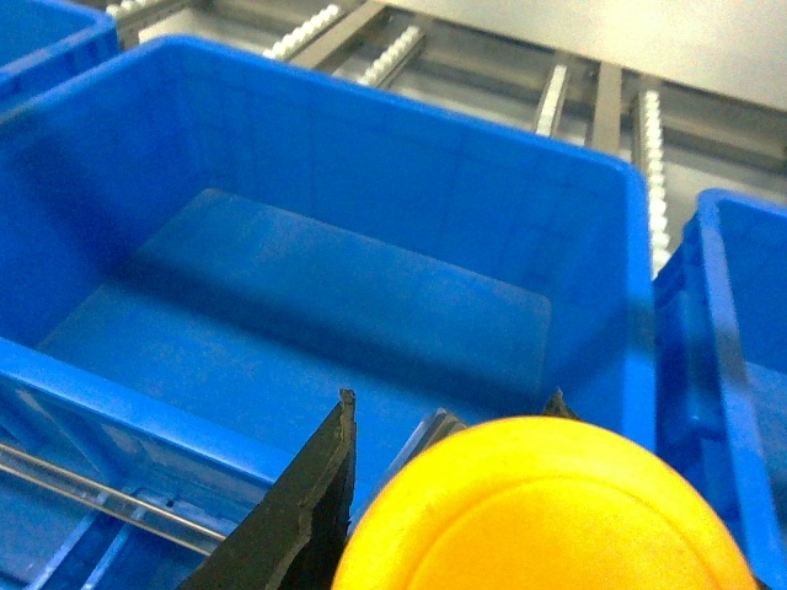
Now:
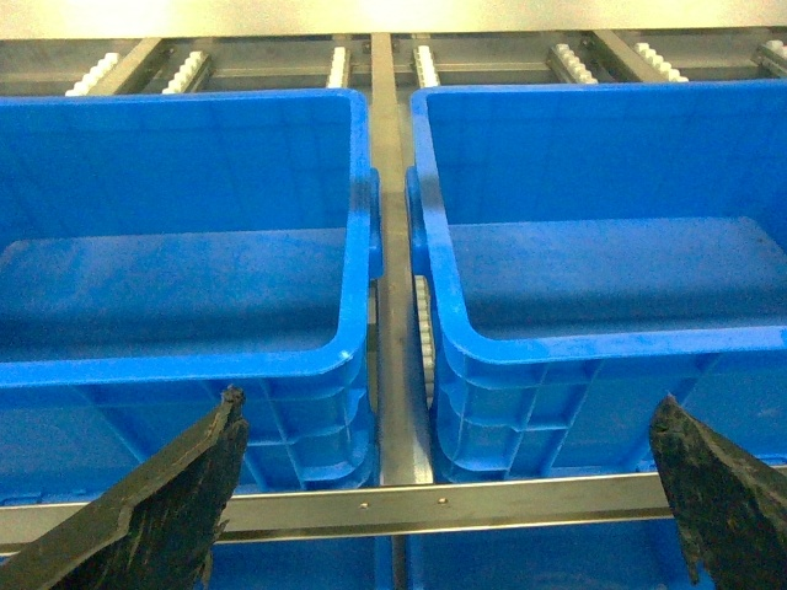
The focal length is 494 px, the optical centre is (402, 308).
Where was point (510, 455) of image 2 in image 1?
out of view
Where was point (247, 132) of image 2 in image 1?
[490, 167]
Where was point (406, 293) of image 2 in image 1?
hidden
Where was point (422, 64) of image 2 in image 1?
[647, 113]
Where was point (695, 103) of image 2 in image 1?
out of view
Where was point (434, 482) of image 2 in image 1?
out of view
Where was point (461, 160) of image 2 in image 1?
hidden
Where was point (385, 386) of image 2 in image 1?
hidden
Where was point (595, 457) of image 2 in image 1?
out of view
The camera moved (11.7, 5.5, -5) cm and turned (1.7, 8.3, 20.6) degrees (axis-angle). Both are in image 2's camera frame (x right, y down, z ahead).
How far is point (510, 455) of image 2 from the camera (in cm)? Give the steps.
Same point in image 1: out of view, so can't triangulate
Estimated depth ≈ 32.1 cm
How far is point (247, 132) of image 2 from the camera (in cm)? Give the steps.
Same point in image 1: (490, 167)
Lens distortion: small
Without the rotation = (490, 167) rotated by (-1.7, -8.3, -20.6) degrees = (367, 175)
Shift in x = 367 − 247 = 120 px
Pixels from centre = 367 − 402 = -35 px
Depth = (focal length × move right − pixels from centre × move ahead) / shift = (494 × 11.7 − (-35) × (-5)) / 120 = (5779.8 − 175) / 120 = 5604.8 / 120 = 46.7 cm
